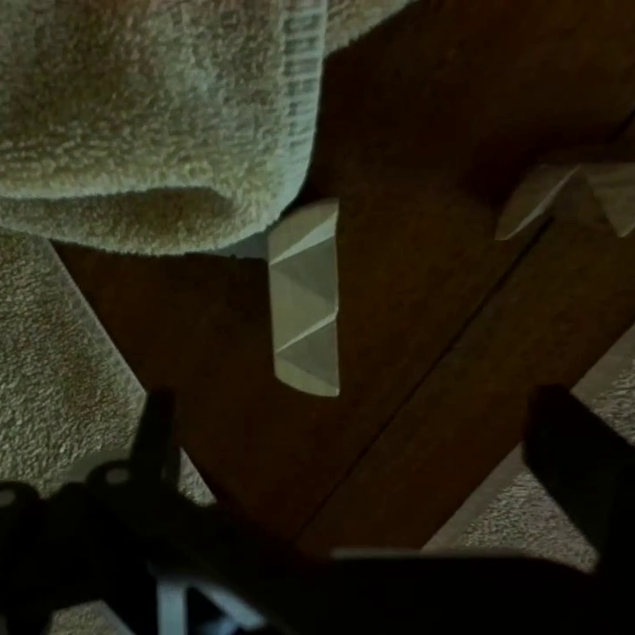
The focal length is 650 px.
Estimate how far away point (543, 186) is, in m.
0.196
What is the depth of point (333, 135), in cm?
21.4
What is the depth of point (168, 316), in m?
0.250
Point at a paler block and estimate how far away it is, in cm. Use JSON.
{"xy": [305, 305], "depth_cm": 21.9}
